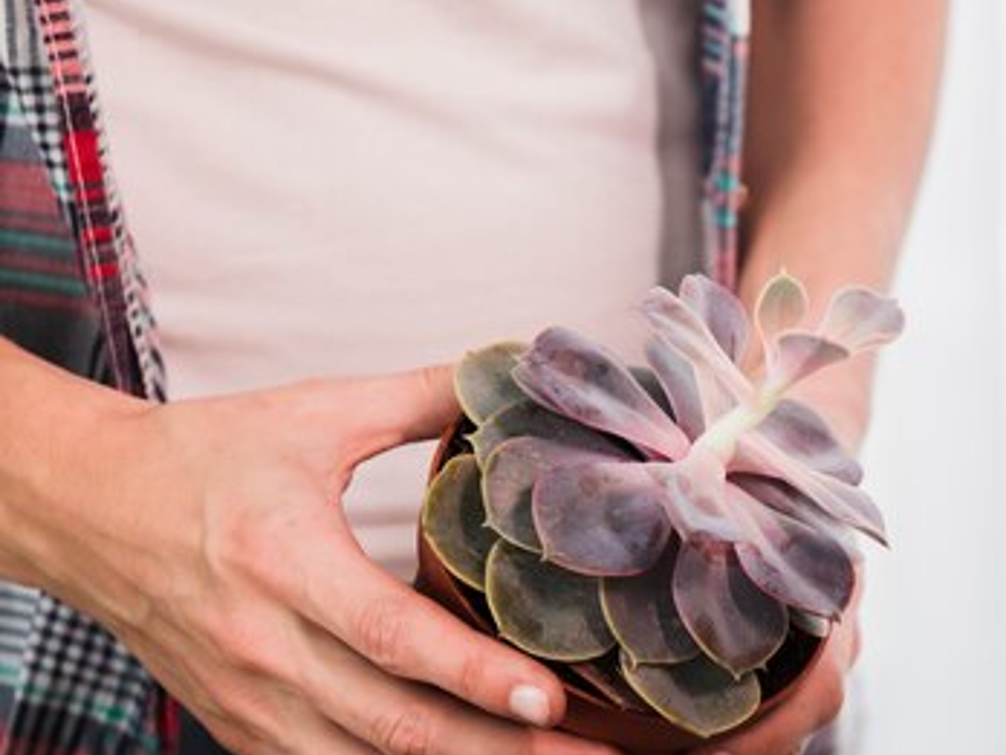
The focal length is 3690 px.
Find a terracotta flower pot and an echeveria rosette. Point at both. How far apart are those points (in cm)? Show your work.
Terracotta flower pot: at (582, 704), depth: about 124.6 cm
Echeveria rosette: at (660, 498), depth: about 120.6 cm
Offset across the image: about 7.4 cm
Depth offset = 124.6 - 120.6 = 4.0 cm
Distance = sqrt(offset across the image^2 + depth offset^2) = sqrt(7.4^2 + 4.0^2) = 8.4 cm
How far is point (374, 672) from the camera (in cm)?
127.3
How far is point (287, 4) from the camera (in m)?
1.546
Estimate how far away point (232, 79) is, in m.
1.548
